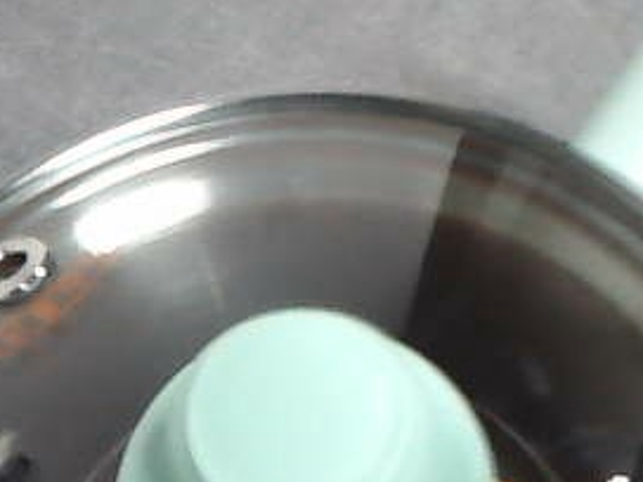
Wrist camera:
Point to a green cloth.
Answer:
I don't see a green cloth.
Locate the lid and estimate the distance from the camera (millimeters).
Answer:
[161, 275], 188 mm
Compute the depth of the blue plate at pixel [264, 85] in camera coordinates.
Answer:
No blue plate in view, so I can't say.
